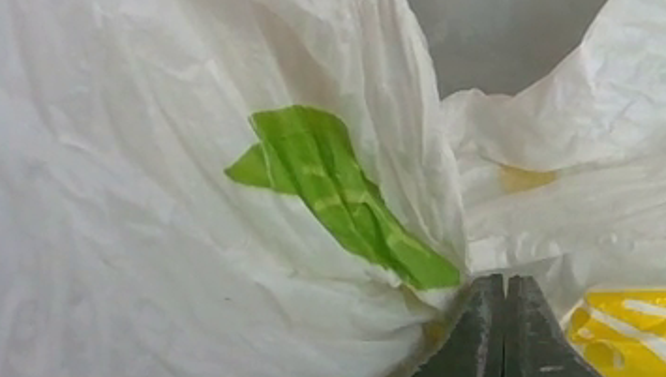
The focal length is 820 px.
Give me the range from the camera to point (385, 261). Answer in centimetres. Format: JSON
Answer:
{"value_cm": 16}
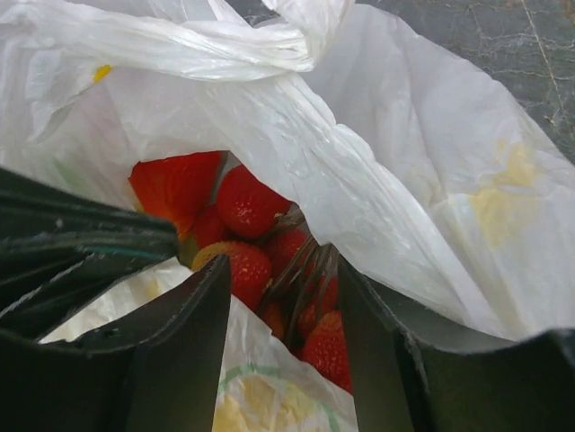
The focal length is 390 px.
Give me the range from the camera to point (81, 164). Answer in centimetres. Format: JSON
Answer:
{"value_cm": 17}
